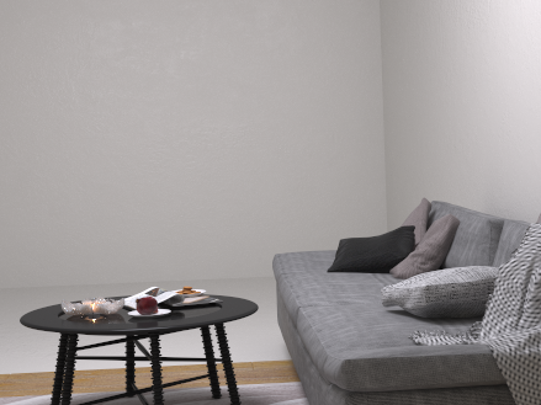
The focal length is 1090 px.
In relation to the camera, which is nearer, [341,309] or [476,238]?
[341,309]

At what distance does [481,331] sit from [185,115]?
5.95 metres

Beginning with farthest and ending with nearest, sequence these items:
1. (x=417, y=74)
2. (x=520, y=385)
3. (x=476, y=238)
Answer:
(x=417, y=74) > (x=476, y=238) > (x=520, y=385)

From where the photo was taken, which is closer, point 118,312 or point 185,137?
point 118,312

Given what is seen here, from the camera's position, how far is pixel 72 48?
9.06 meters

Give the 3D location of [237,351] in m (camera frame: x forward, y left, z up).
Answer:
(5.91, 0.18, -0.80)

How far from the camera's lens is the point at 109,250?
30.1 feet

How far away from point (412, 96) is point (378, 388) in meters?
5.15

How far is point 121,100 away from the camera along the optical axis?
910cm

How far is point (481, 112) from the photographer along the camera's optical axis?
5.93 m

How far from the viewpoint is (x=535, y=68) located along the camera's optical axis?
4.92m

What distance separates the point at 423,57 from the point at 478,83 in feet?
5.01

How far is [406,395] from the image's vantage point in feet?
9.93

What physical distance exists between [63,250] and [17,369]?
3.56 m

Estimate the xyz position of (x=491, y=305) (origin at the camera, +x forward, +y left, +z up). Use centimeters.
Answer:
(350, -71, -33)

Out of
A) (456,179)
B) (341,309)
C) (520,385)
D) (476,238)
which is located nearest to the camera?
(520,385)

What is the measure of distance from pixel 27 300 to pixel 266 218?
83.0 inches

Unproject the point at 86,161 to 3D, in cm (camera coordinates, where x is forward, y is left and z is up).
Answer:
(911, 153, 34)

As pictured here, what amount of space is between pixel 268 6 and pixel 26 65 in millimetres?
2068

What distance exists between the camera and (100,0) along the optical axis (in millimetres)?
9056

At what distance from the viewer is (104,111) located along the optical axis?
9.10m

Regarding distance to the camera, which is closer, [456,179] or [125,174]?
[456,179]

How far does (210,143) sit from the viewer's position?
9.16 m
